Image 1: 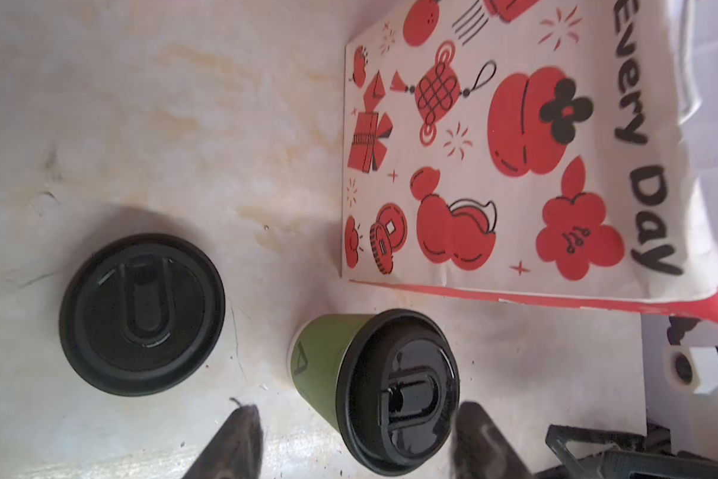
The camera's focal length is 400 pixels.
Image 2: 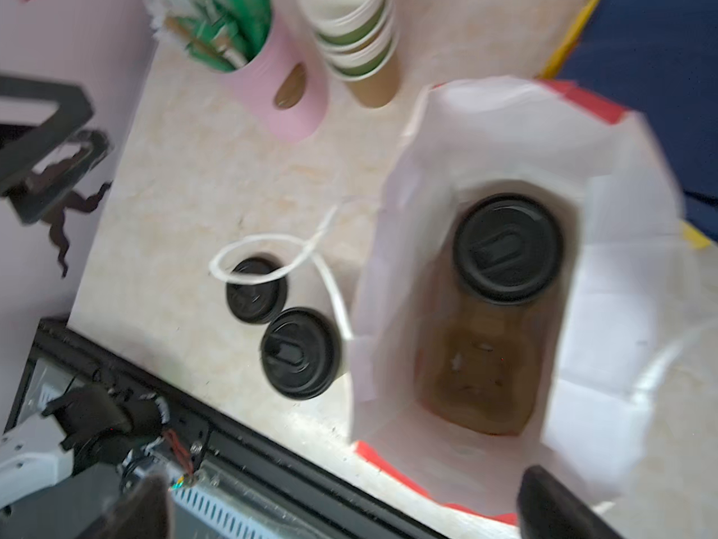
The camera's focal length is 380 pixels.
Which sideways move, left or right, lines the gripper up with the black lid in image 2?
Right
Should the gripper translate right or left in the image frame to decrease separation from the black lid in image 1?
Left
